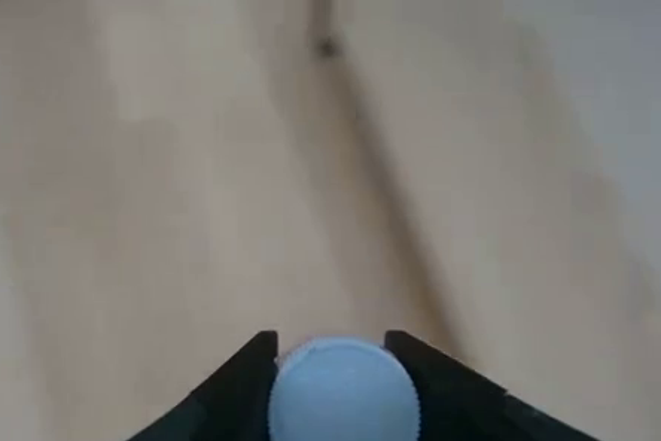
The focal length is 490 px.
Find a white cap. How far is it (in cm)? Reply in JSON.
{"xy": [346, 404], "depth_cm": 8.5}
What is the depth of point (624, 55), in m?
0.256
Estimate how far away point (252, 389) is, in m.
0.076
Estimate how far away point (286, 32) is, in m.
0.317
